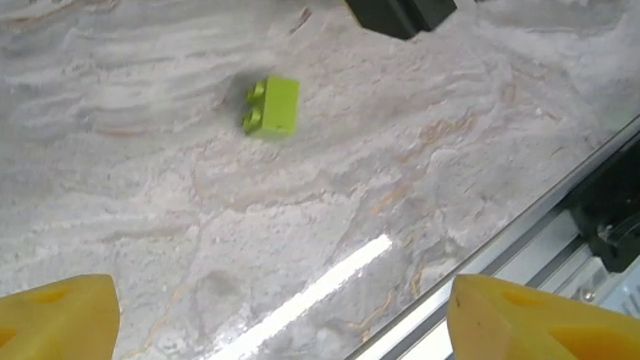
1. What depth does the camera see the small lime-green brick at (270, 104) at (mm)?
Approx. 266mm.
